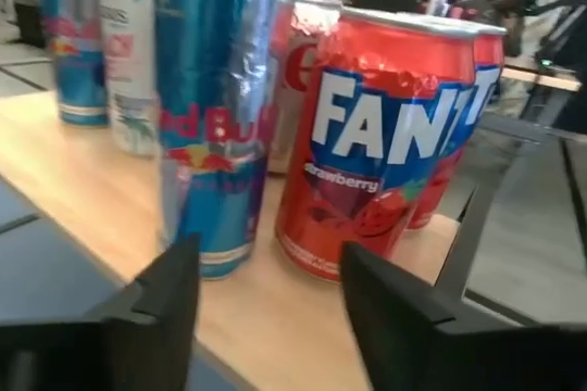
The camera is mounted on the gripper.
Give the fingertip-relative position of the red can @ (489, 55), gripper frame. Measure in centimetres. 10.7cm to the right, 6.1cm up and 8.3cm forward
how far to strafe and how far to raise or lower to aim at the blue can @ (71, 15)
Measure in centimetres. 13.8cm to the left and 9.1cm up
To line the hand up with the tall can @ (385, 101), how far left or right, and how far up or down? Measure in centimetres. 4.3cm to the right and 4.3cm up
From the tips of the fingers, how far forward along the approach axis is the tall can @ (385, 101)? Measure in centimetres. ~4.1cm
